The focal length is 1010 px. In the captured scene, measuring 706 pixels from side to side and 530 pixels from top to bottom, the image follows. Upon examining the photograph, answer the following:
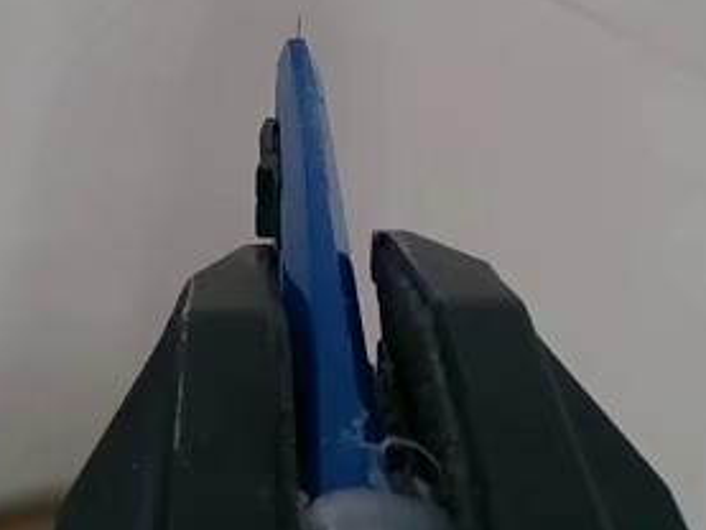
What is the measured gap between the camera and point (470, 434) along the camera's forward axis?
6.6 centimetres

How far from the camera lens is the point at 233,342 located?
0.239 ft

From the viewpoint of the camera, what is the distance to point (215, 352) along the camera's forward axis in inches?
2.82

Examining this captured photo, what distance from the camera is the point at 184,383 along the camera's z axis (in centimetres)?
6.9

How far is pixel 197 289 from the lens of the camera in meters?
0.081

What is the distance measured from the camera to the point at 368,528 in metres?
0.064

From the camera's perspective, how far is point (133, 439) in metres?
0.066

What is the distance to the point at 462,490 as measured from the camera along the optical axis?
0.210 ft

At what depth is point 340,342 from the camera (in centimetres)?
7.8
